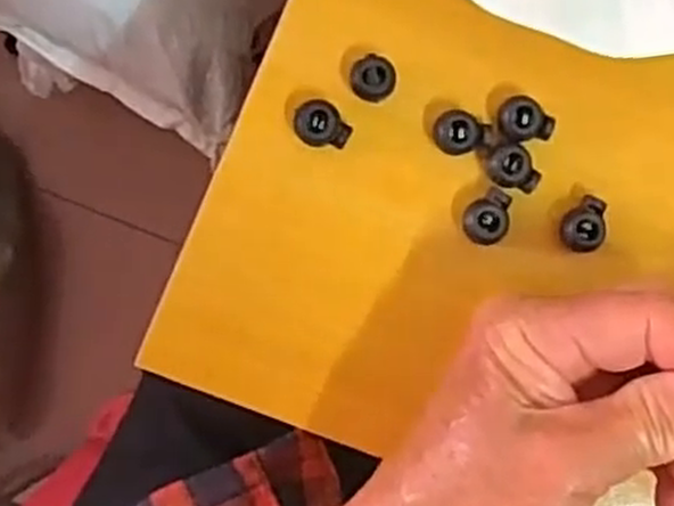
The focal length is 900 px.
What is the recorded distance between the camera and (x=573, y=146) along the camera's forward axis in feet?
1.02

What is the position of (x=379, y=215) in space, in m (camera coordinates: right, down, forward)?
(0.015, -0.013, 0.310)

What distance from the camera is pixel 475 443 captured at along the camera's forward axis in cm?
25.7

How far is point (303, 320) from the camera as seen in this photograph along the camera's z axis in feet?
1.02

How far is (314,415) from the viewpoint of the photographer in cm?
30.9

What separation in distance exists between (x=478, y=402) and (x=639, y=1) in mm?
146

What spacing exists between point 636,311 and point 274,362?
0.12 metres

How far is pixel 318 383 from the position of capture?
0.31 meters

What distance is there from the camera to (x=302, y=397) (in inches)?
12.21

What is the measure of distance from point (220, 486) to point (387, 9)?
0.20m

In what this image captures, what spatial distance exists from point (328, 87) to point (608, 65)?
9.9cm

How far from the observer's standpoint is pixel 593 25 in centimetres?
29.0

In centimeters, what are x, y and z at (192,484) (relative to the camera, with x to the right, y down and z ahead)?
(-5.8, 9.5, 38.1)

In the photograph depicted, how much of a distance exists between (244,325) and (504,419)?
0.10 m

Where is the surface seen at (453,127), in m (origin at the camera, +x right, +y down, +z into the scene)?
(0.040, -0.043, 0.299)

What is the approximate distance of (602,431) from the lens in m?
0.25

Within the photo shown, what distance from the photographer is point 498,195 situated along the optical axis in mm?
305
